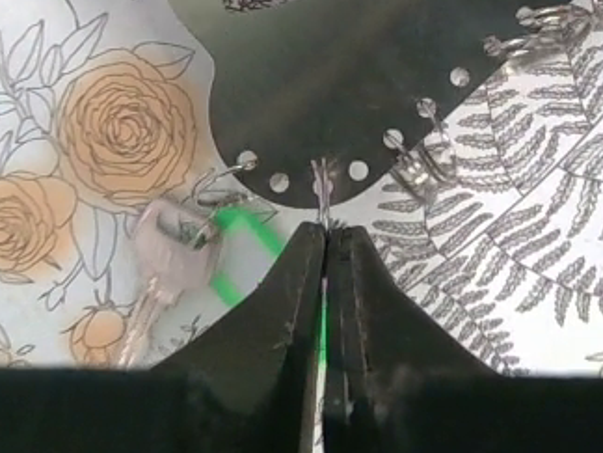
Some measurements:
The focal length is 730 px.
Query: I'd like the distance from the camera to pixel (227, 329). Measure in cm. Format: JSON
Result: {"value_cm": 9.3}
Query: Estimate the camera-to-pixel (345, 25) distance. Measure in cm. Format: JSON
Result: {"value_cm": 17.0}
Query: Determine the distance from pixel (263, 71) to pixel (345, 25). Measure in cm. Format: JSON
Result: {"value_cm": 2.3}
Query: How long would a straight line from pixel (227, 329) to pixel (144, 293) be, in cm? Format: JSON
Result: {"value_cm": 11.1}
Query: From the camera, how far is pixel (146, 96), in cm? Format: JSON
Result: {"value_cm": 18.8}
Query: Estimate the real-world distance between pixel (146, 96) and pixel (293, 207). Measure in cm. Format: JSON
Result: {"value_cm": 4.8}
